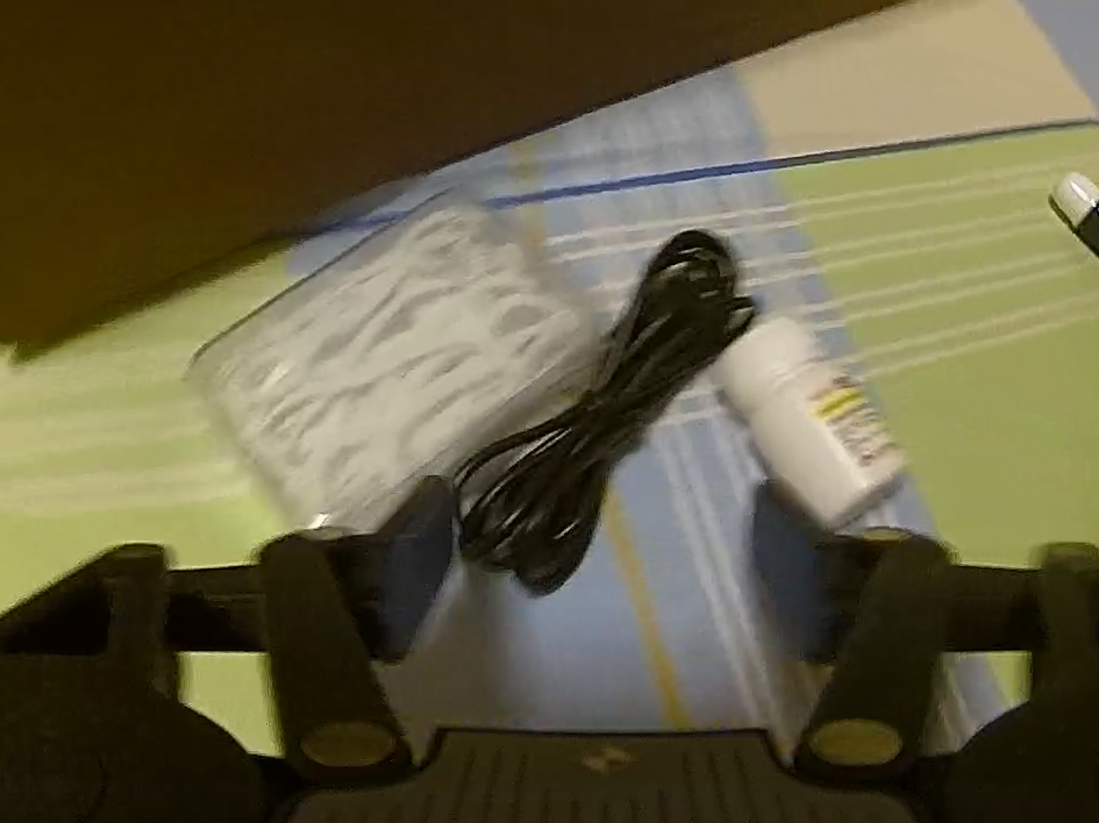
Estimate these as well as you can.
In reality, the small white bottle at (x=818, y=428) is three centimetres wide.
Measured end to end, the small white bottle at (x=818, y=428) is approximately five centimetres.
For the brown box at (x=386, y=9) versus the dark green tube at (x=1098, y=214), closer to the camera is the brown box.
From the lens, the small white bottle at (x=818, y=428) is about eighteen centimetres away.
